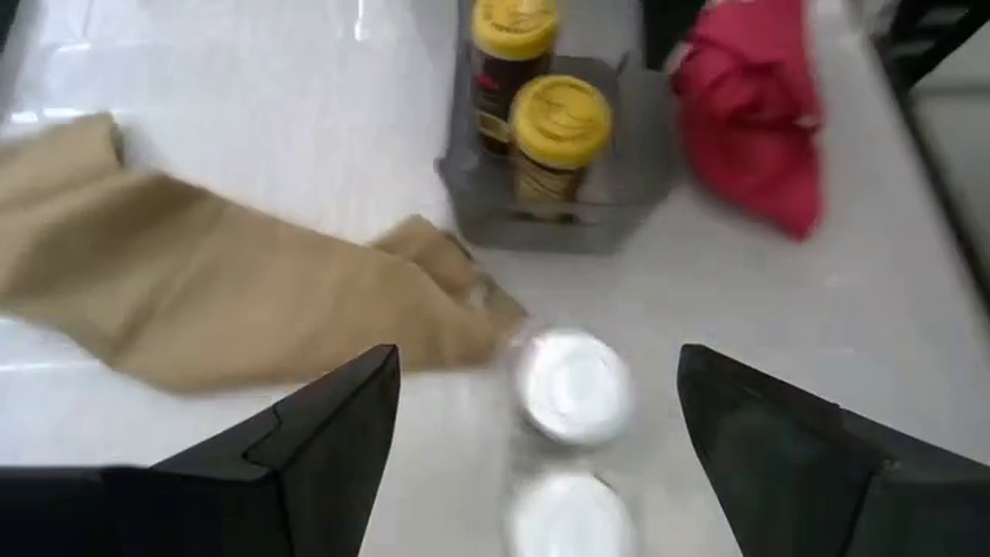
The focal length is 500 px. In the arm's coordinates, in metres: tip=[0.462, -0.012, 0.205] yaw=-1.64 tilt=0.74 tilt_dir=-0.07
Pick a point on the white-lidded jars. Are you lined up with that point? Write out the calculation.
White-lidded jars: pixel (573, 384)
Spot straight below the gripper: (515, 447)
Gap right in the picture ≈ 0.021 m
Gap up in the picture ≈ 0.016 m
Picture right, in the arm's axes = (cos(yaw), sin(yaw)) = (cos(-1.64), sin(-1.64)) = (-0.069, -0.998)
Picture up, in the arm's axes = (-sin(yaw), cos(yaw)) = (0.998, -0.069)
Move = gap right * picture right + gap up * picture up = 0.021 * (-0.069, -0.998) + 0.016 * (0.998, -0.069) = (0.015, -0.022) m
Goal = tip + move = (0.462, -0.012) + (0.015, -0.022) = (0.477, -0.034) m
Length of the move = sqrt(0.015^2 + (-0.022)^2) = 0.027 m
Lined up (within 0.02 m)? 0.027 >= 0.02, so no
